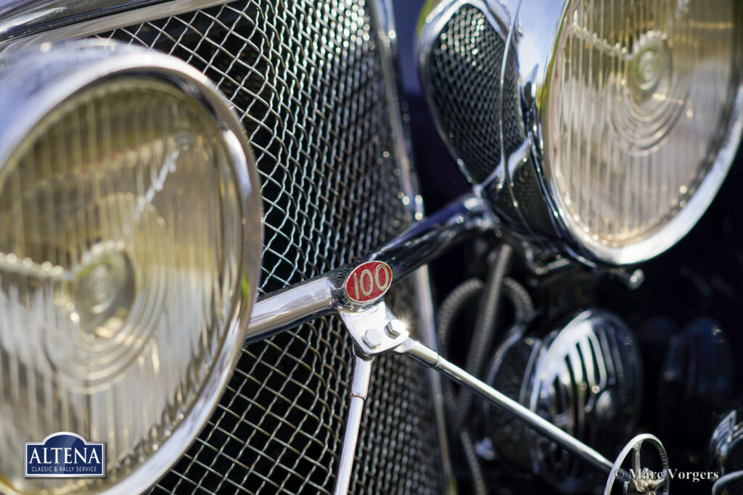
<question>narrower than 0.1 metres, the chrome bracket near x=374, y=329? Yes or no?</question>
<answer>yes</answer>
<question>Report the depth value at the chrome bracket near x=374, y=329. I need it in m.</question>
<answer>0.924 metres</answer>
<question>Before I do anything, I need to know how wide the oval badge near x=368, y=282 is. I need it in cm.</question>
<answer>4.2 centimetres</answer>
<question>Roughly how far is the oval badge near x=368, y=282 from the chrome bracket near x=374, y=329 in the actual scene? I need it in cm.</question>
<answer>3.7 centimetres</answer>
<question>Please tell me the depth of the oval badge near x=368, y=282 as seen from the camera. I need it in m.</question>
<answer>0.921 metres</answer>
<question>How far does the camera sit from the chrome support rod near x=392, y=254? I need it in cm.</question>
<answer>102.5 centimetres</answer>
